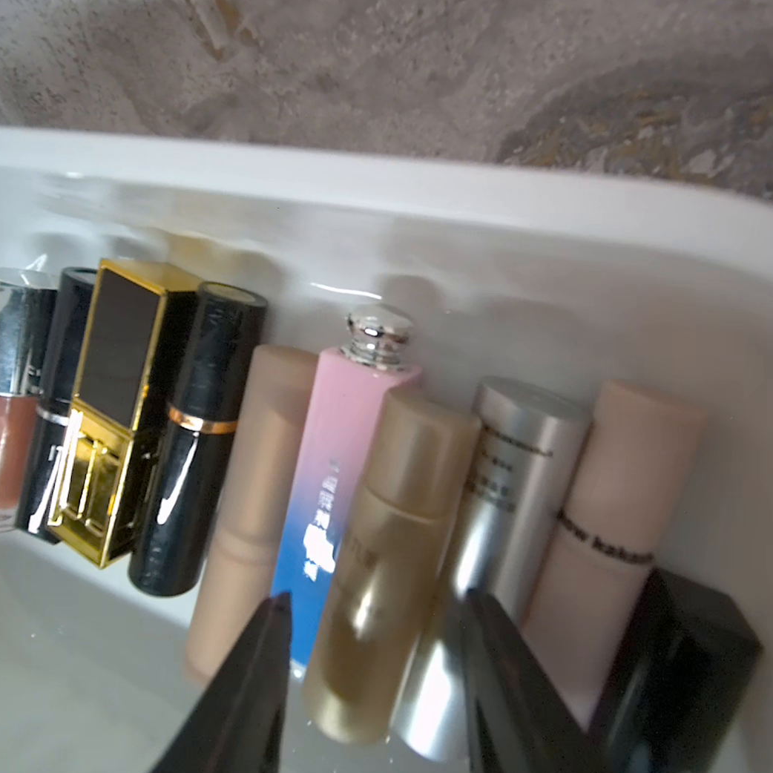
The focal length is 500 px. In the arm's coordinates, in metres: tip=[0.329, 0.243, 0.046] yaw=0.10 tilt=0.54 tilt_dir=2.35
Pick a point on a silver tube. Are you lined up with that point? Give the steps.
Silver tube: pixel (515, 475)
Going straight down, the gripper lands at: (390, 620)
Gap right in the image ≈ 0.023 m
Gap up in the image ≈ 0.027 m
Image right, in the arm's axes = (cos(yaw), sin(yaw)) = (cos(0.10), sin(0.10)) = (0.995, 0.100)
Image up, in the arm's axes = (-sin(yaw), cos(yaw)) = (-0.100, 0.995)
Move = gap right · image right + gap up · image up = 0.023 · (0.995, 0.100) + 0.027 · (-0.100, 0.995) = (0.020, 0.029) m
Goal = tip + move = (0.329, 0.243) + (0.020, 0.029) = (0.349, 0.272) m
Length of the move = √(0.020² + 0.029²) = 0.035 m
Lined up (within 0.02 m)? 0.035 ≥ 0.02, so no
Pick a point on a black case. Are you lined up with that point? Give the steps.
Black case: pixel (676, 674)
Going straight down, the gripper lands at: (390, 620)
Gap right in the image ≈ 0.052 m
Gap up in the image ≈ -0.005 m
Image right, in the arm's axes = (cos(yaw), sin(yaw)) = (cos(0.10), sin(0.10)) = (0.995, 0.100)
Image up, in the arm's axes = (-sin(yaw), cos(yaw)) = (-0.100, 0.995)
Move = gap right · image right + gap up · image up = 0.052 · (0.995, 0.100) + (-0.005) · (-0.100, 0.995) = (0.052, 0.000) m
Goal = tip + move = (0.329, 0.243) + (0.052, 0.000) = (0.381, 0.243) m
Length of the move = √(0.052² + 0.000²) = 0.052 m
Lined up (within 0.02 m)? 0.052 ≥ 0.02, so no
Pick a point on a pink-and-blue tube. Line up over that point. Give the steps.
Pink-and-blue tube: pixel (338, 459)
Going straight down, the gripper lands at: (390, 620)
Gap right in the image ≈ -0.015 m
Gap up in the image ≈ 0.027 m
Image right, in the arm's axes = (cos(yaw), sin(yaw)) = (cos(0.10), sin(0.10)) = (0.995, 0.100)
Image up, in the arm's axes = (-sin(yaw), cos(yaw)) = (-0.100, 0.995)
Move = gap right · image right + gap up · image up = -0.015 · (0.995, 0.100) + 0.027 · (-0.100, 0.995) = (-0.018, 0.025) m
Goal = tip + move = (0.329, 0.243) + (-0.018, 0.025) = (0.311, 0.268) m
Length of the move = √((-0.018)² + 0.025²) = 0.031 m
Lined up already (within 0.02 m)? 0.031 ≥ 0.02, so no
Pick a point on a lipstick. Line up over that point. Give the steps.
Lipstick: pixel (393, 521)
Going straight down, the gripper lands at: (390, 620)
Gap right in the image ≈ 0.001 m
Gap up in the image ≈ 0.019 m
Image right, in the arm's axes = (cos(yaw), sin(yaw)) = (cos(0.10), sin(0.10)) = (0.995, 0.100)
Image up, in the arm's axes = (-sin(yaw), cos(yaw)) = (-0.100, 0.995)
Move = gap right · image right + gap up · image up = 0.001 · (0.995, 0.100) + 0.019 · (-0.100, 0.995) = (-0.001, 0.019) m
Goal = tip + move = (0.329, 0.243) + (-0.001, 0.019) = (0.328, 0.262) m
Length of the move = √((-0.001)² + 0.019²) = 0.019 m
Lined up already (within 0.02 m)? 0.019 < 0.02, so yes
